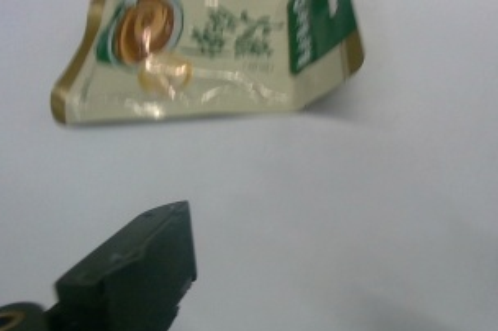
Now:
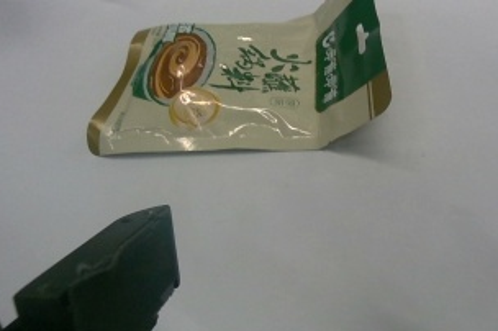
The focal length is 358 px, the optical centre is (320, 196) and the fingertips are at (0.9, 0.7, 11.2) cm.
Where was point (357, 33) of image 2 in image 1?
out of view
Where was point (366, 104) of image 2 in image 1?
[339, 64]
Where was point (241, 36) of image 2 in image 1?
out of view
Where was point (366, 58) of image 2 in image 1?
[338, 18]
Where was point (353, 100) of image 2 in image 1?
[326, 62]
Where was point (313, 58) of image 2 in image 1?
[286, 19]
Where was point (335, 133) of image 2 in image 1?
[310, 95]
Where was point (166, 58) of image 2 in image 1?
[130, 21]
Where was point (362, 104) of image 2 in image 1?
[336, 64]
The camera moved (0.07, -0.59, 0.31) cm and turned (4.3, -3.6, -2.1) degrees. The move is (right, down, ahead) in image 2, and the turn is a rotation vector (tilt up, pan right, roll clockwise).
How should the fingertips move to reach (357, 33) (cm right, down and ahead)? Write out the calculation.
In image 1: out of view, so can't triangulate
Depth by eye ≈ 21.1 cm
Right of the camera = (x − centre x) × depth ÷ focal length = (357 − 320) × 21.1 ÷ 358 = 2.2 cm
Down from the camera = (y − centre y) × depth ÷ focal length = (33 − 196) × 21.1 ÷ 358 = -9.6 cm
Offset = (right, down, depth) − fingertips = (2.2, -9.6, 21.1) − (0.9, 0.7, 11.2) = (1.3, -10.3, 9.9) cm
Between the fingers? no
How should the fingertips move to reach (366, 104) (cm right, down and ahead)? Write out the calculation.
In image 1: (339, 64)
Lens distortion: small
Without the rotation = (339, 64) rotated by (-4.3, 3.6, 2.1) degrees = (365, 94)
Disparity in y = 94 − 104 = -10 px
Pixels from centre = 94 − 196 = -102 px
Depth = (focal length × move down − pixels from centre × move ahead) ÷ disparity = (358 × (-0.59) − (-102) × 0.31) ÷ (-10) = (-211.22 − (-31.62)) ÷ (-10) = -179.6 ÷ (-10) = 18.0 cm
Right of the camera = (x − centre x) × depth ÷ focal length = (366 − 320) × 18.0 ÷ 358 = 2.3 cm
Down from the camera = (y − centre y) × depth ÷ focal length = (104 − 196) × 18.0 ÷ 358 = -4.6 cm
Offset = (right, down, depth) − fingertips = (2.3, -4.6, 18.0) − (0.9, 0.7, 11.2) = (1.4, -5.3, 6.8) cm
Between the fingers? no
